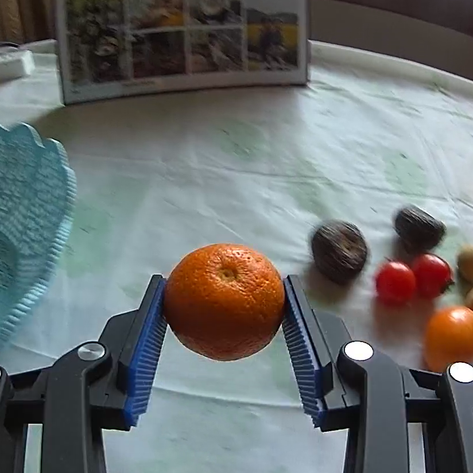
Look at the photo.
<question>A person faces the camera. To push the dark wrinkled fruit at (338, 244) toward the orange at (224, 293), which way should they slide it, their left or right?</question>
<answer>right</answer>
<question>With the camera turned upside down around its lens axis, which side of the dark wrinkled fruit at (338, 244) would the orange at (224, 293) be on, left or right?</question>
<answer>right</answer>
